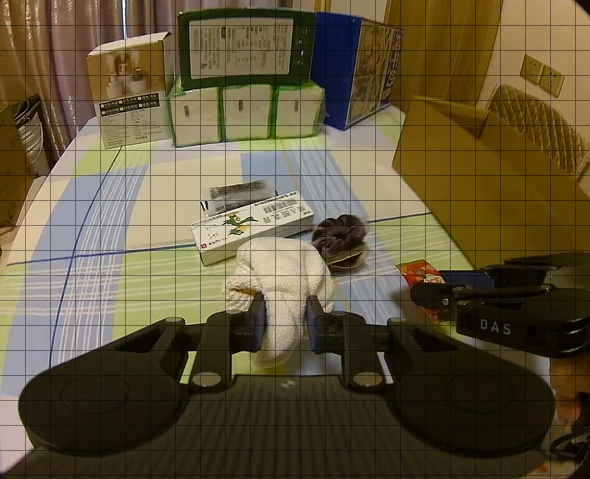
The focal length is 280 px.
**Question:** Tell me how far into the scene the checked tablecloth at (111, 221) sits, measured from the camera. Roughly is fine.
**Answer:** 30 centimetres.

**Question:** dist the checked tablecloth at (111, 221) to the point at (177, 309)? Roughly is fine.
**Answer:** 16 centimetres.

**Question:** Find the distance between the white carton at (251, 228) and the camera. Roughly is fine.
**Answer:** 27 centimetres.

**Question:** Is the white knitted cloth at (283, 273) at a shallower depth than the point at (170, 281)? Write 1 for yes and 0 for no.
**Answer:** 1

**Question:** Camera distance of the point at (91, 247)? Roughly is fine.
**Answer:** 27 centimetres.

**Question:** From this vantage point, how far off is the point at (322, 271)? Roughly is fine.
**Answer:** 16 centimetres.

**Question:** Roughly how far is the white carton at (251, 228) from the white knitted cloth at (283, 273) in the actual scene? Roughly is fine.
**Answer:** 13 centimetres.

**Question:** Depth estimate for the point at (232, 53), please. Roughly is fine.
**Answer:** 34 centimetres.

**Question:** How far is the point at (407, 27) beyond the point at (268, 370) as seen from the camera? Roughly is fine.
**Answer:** 34 centimetres.

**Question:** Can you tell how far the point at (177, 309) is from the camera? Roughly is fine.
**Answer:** 23 centimetres.

